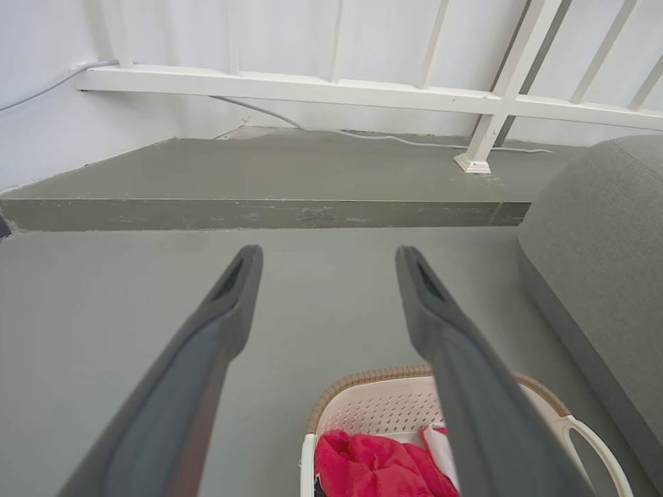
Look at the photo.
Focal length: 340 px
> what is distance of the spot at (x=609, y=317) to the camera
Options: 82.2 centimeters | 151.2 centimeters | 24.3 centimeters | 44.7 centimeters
44.7 centimeters
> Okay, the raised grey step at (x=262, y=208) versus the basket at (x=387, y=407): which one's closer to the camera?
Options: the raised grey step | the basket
the basket
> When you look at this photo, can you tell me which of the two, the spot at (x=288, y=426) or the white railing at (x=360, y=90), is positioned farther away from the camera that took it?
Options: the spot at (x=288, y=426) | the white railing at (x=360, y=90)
the white railing at (x=360, y=90)
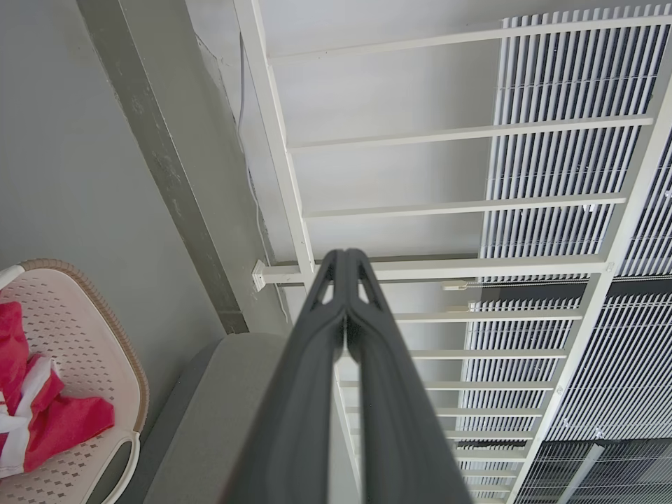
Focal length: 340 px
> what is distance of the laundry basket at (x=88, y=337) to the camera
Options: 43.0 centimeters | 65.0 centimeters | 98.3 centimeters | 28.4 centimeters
43.0 centimeters
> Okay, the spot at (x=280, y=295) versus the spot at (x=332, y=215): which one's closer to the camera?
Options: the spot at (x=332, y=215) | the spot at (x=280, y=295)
the spot at (x=332, y=215)
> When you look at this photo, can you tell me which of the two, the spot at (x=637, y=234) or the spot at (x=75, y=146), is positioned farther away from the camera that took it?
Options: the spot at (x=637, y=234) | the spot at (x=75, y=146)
the spot at (x=637, y=234)
